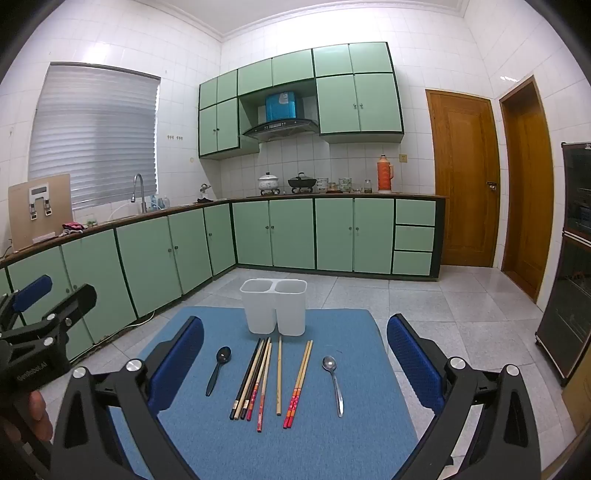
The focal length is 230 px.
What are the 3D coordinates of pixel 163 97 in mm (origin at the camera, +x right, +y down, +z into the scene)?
(-1487, -1724, 1783)

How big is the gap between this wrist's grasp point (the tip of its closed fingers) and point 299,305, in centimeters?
37.5

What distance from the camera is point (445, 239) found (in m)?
2.160

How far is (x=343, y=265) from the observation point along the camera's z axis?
6.934 feet

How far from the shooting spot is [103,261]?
3.540 feet

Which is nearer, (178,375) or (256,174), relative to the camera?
(178,375)

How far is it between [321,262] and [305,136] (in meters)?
1.474

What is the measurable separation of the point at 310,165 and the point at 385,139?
3.018 ft

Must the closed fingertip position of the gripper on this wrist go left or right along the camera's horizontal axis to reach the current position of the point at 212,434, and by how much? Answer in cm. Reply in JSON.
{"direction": "left", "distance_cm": 13.1}

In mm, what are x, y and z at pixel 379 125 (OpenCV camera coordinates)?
(759, -1130, 1717)

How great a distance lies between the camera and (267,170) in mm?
2689

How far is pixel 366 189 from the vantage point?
191.6cm

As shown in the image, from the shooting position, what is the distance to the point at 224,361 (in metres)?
0.424

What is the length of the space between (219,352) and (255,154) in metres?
2.709

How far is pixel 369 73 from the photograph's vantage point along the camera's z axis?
1575 millimetres

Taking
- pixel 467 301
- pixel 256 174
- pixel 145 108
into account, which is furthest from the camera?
pixel 256 174

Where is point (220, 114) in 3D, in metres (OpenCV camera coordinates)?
(-0.891, -1.618, 2.230)

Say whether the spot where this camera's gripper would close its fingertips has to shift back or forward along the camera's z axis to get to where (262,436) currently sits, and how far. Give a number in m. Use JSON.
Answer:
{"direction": "forward", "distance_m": 0.127}

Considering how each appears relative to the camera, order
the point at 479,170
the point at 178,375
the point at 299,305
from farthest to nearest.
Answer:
the point at 479,170, the point at 299,305, the point at 178,375

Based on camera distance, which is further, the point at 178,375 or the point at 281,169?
the point at 281,169

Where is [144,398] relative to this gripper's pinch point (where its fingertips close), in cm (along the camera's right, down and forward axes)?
(-5.1, 1.2, -7.9)

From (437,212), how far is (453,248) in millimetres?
820

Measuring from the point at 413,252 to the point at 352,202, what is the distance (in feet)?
2.292

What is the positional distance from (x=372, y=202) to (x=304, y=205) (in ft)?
2.047

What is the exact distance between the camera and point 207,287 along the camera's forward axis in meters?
2.052

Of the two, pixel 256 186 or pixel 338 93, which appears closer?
pixel 338 93

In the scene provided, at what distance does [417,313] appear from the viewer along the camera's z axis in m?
1.387
